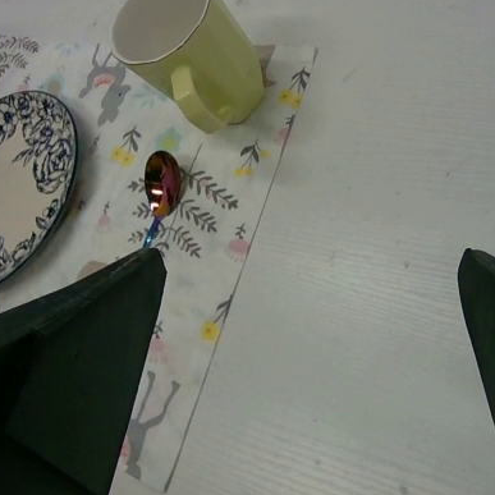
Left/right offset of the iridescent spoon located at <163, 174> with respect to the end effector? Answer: left 11.8 centimeters
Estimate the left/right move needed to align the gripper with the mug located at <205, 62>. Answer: left 7.1 centimeters
